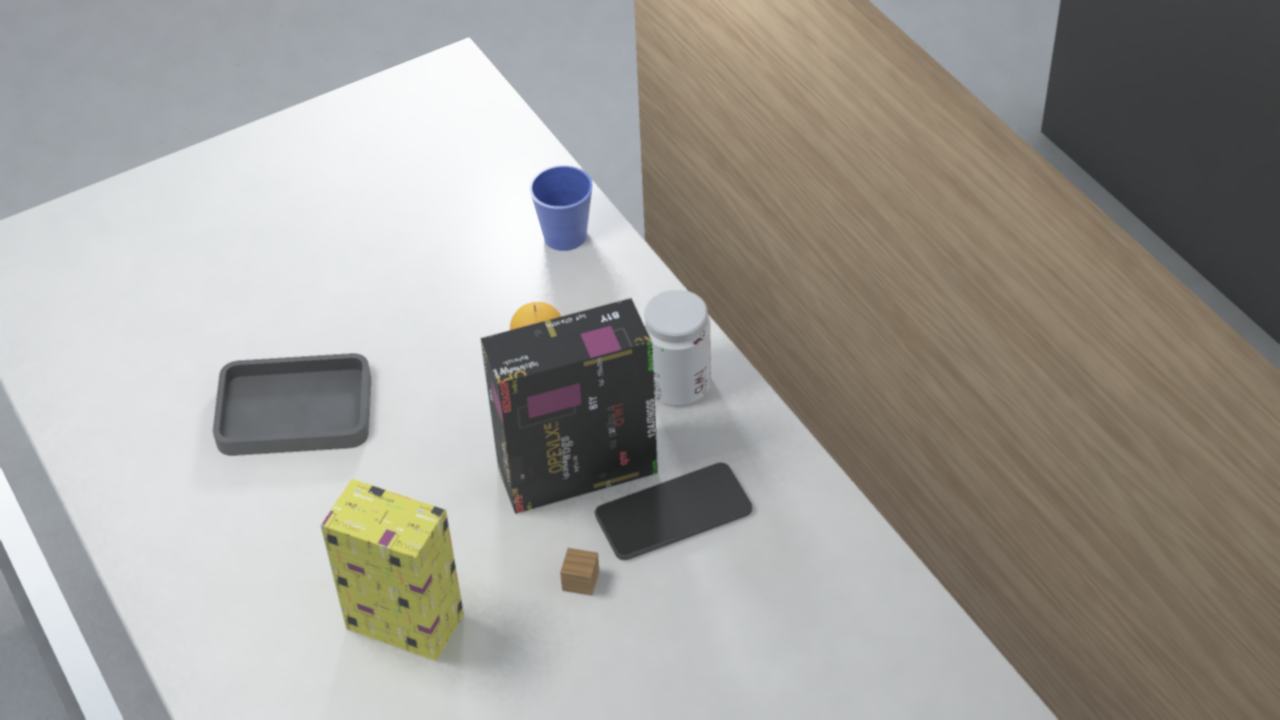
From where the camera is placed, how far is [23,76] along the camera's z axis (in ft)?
12.157

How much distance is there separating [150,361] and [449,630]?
0.518m

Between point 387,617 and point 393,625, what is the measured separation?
12 mm

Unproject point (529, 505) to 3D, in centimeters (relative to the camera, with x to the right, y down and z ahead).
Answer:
(-11.3, 14.9, 206.1)

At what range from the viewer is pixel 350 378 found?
86.38 inches

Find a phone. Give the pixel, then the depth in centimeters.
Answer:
[673,511], 204.9 centimeters

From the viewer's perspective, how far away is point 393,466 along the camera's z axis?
2.112m

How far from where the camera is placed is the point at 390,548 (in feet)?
6.001

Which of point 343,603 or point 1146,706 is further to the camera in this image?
point 1146,706

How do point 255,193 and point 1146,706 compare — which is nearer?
point 1146,706

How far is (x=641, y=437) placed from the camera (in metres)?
2.042

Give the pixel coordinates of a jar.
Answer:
(679, 346)

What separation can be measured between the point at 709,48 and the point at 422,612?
0.973 m

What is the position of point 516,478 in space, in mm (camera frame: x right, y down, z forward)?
(-124, 119, 2023)

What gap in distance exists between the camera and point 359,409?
2163mm

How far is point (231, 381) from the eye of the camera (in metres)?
2.197

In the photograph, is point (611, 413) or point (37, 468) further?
point (37, 468)

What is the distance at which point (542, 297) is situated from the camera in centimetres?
227.1

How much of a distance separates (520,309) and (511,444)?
0.812ft
